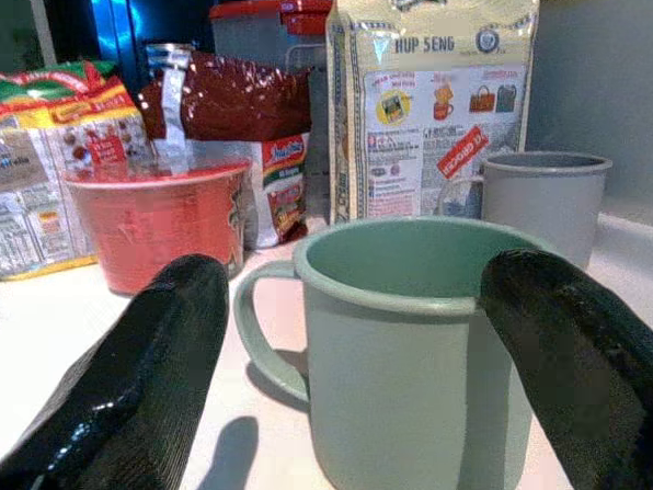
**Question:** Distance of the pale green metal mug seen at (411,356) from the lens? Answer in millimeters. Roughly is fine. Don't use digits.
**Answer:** One hundred seventeen millimetres

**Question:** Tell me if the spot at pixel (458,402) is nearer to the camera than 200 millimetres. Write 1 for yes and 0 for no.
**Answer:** 1

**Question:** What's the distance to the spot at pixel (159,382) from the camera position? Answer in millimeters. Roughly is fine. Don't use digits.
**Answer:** Sixty-three millimetres

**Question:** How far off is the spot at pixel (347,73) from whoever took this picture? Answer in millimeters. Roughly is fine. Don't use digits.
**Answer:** Three hundred thirty-two millimetres

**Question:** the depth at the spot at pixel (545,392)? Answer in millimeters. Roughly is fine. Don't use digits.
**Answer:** Eighty-one millimetres

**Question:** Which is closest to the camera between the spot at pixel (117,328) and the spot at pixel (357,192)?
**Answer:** The spot at pixel (117,328)

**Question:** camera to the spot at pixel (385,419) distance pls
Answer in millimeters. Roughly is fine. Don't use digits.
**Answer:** One hundred twenty-nine millimetres

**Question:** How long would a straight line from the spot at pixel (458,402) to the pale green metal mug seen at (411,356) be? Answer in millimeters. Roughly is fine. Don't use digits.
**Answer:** Twenty millimetres

